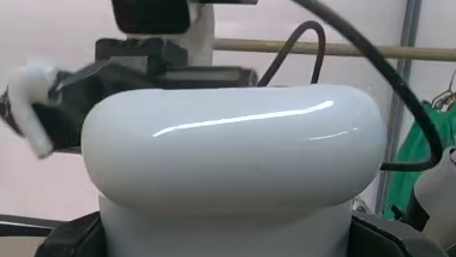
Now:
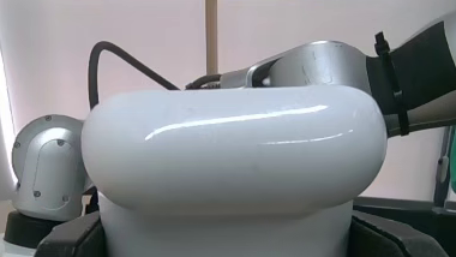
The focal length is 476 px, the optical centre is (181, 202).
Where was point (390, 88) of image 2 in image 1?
hidden
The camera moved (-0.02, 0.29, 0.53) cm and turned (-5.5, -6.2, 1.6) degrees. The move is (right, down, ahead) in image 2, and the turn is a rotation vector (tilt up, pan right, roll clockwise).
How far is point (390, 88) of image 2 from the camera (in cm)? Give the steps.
Match in image 1: hidden, so can't triangulate
Estimated depth ≈ 28.4 cm
